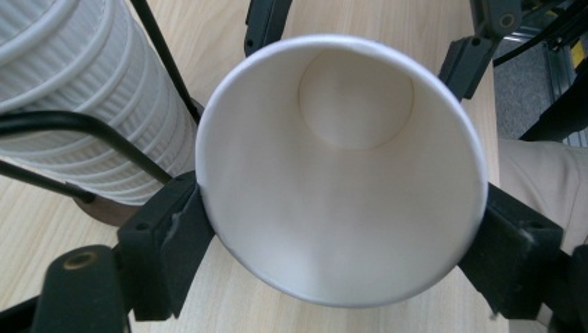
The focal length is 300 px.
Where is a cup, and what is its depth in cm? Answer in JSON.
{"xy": [340, 167], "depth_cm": 13.4}
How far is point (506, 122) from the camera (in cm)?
101.4
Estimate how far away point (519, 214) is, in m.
0.067
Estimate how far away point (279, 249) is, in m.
0.095
